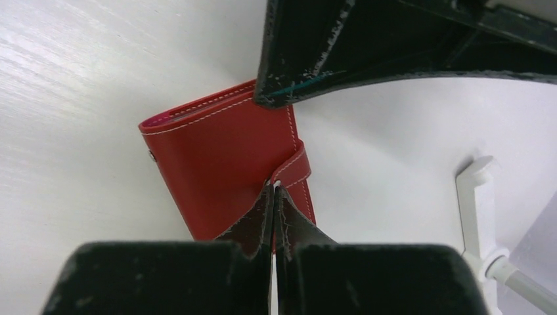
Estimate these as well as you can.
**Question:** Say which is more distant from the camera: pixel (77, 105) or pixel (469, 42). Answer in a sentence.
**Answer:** That would be pixel (77, 105).

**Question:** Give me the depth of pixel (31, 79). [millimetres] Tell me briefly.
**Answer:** About 116 mm from the camera.

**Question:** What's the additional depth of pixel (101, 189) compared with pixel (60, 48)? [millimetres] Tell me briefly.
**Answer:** Roughly 28 mm.

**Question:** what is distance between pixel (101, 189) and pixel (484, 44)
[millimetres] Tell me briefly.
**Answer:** Approximately 173 mm.

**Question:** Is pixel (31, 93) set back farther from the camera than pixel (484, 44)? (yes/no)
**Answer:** yes

